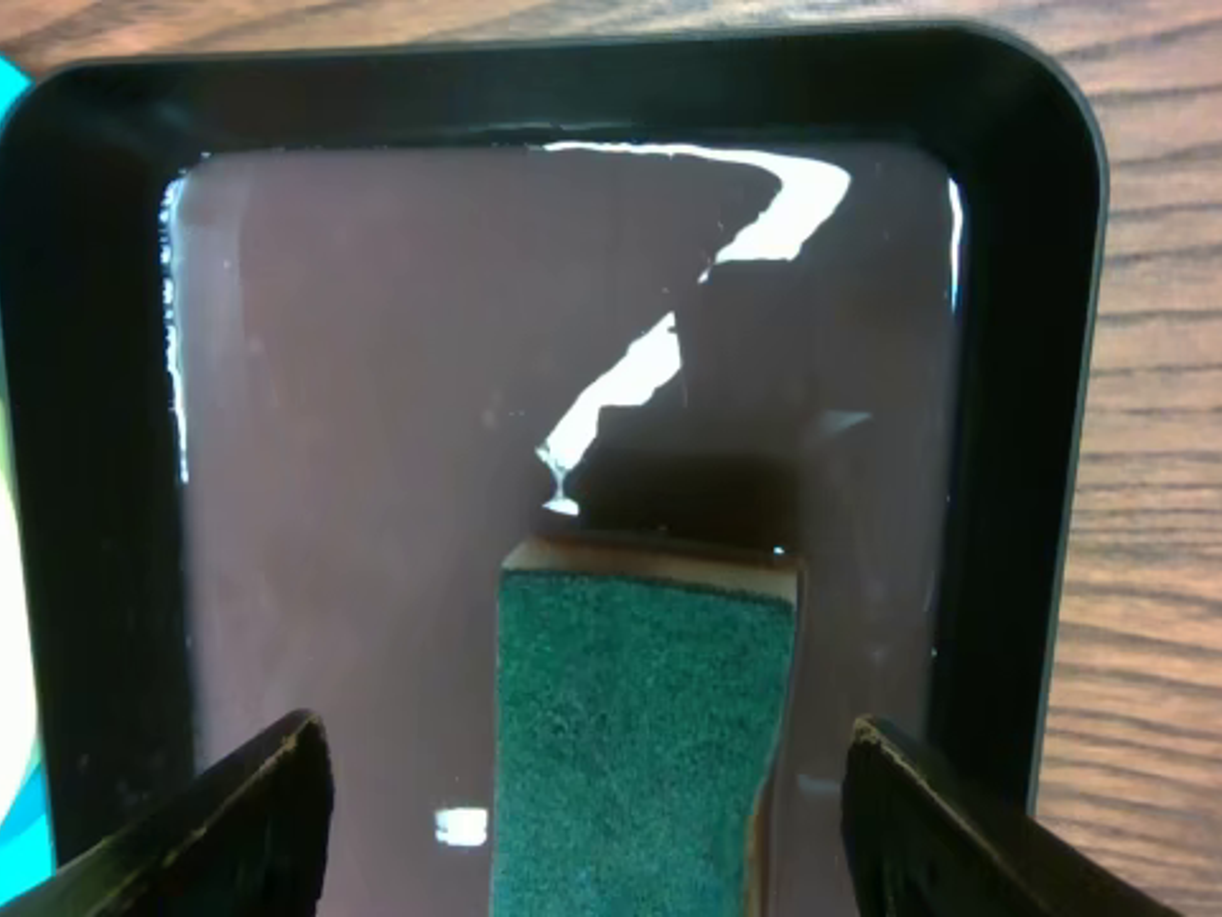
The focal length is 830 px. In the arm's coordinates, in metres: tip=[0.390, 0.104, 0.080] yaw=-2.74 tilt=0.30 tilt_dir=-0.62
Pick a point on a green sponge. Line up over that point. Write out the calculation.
Green sponge: at (645, 635)
Going straight down, the gripper lands at: (634, 594)
Gap right in the image ≈ 0.002 m
Gap up in the image ≈ -0.007 m
Image right, in the arm's axes = (cos(yaw), sin(yaw)) = (cos(-2.74), sin(-2.74)) = (-0.920, -0.391)
Image up, in the arm's axes = (-sin(yaw), cos(yaw)) = (0.391, -0.920)
Move = gap right × image right + gap up × image up = 0.002 × (-0.920, -0.391) + (-0.007) × (0.391, -0.920) = (-0.005, 0.006) m
New position = tip + move = (0.390, 0.104) + (-0.005, 0.006) = (0.385, 0.110) m
Length of the move = √((-0.005)² + 0.006²) = 0.008 m
Lined up before moving (within 0.02 m)? 0.008 < 0.02, so yes
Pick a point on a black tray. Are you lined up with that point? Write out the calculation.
Black tray: at (943, 87)
Going straight down, the gripper lands at: (634, 594)
Gap right in the image ≈ 0.048 m
Gap up in the image ≈ 0.086 m
Image right, in the arm's axes = (cos(yaw), sin(yaw)) = (cos(-2.74), sin(-2.74)) = (-0.920, -0.391)
Image up, in the arm's axes = (-sin(yaw), cos(yaw)) = (0.391, -0.920)
Move = gap right × image right + gap up × image up = 0.048 × (-0.920, -0.391) + 0.086 × (0.391, -0.920) = (-0.011, -0.098) m
New position = tip + move = (0.390, 0.104) + (-0.011, -0.098) = (0.379, 0.006) m
Length of the move = √((-0.011)² + (-0.098)²) = 0.099 m
Lined up (within 0.02 m)? 0.099 ≥ 0.02, so no
